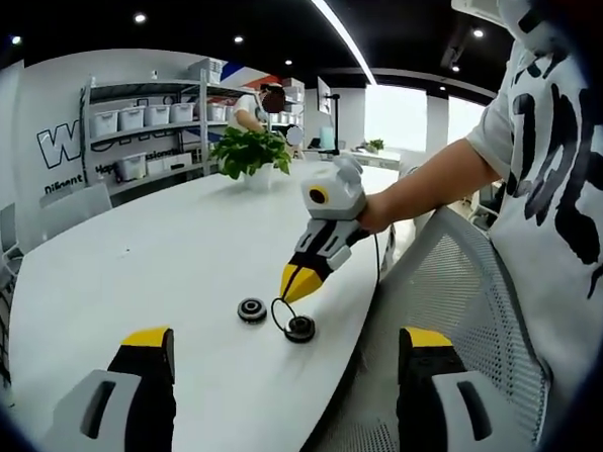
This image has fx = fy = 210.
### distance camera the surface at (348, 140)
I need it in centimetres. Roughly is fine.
roughly 532 centimetres

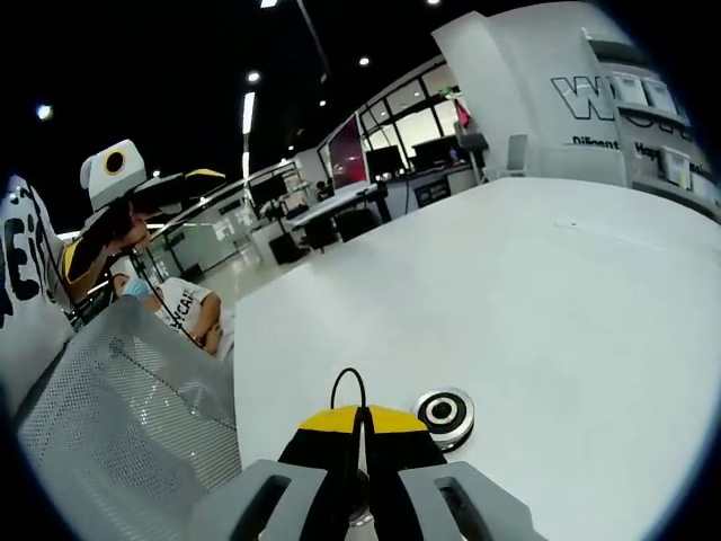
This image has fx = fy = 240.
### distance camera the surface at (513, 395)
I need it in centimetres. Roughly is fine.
roughly 13 centimetres

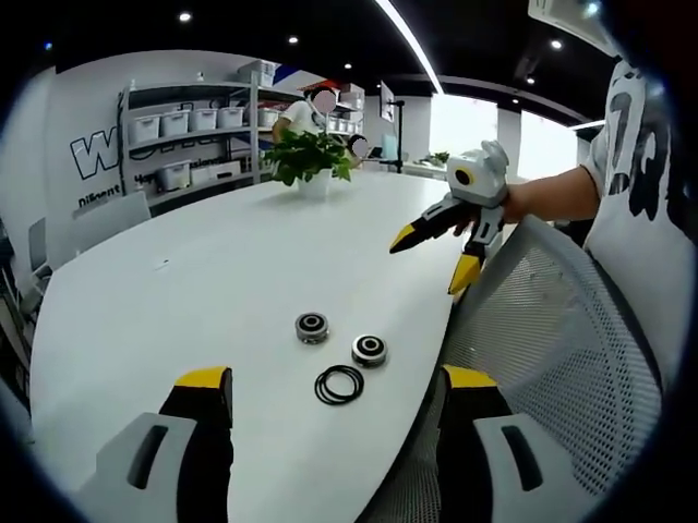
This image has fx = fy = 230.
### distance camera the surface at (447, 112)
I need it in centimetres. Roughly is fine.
roughly 417 centimetres

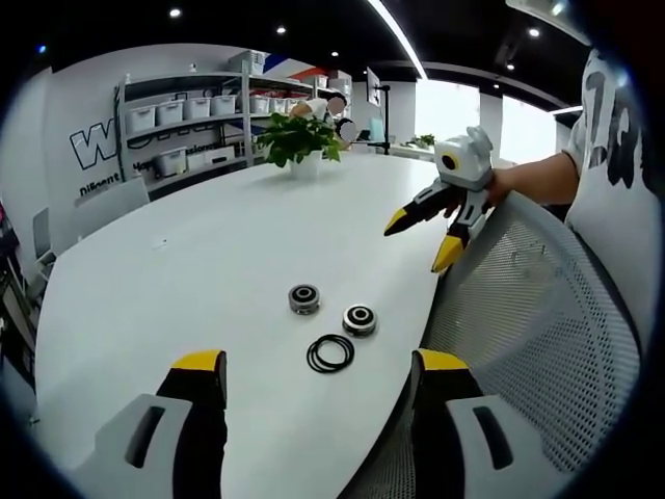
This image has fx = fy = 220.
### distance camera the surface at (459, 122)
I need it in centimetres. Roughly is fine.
roughly 387 centimetres

